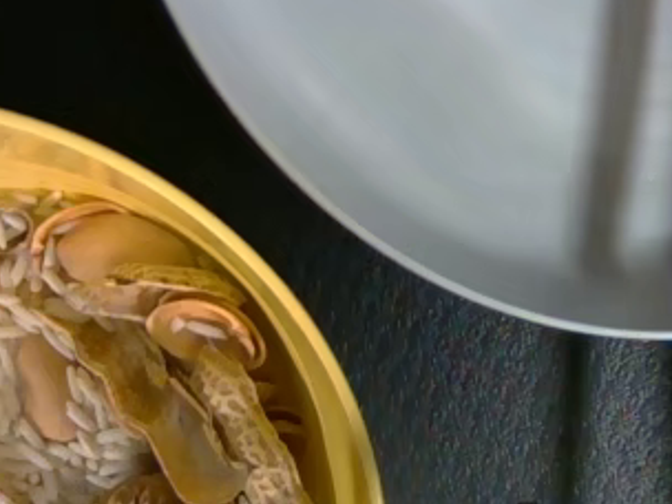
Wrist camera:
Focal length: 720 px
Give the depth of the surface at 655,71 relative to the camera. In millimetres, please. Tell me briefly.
About 136 millimeters.
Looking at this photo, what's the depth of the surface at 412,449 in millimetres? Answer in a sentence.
I'd say 145 millimeters.
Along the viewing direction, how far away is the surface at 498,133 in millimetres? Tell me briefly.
Depth: 138 millimeters.
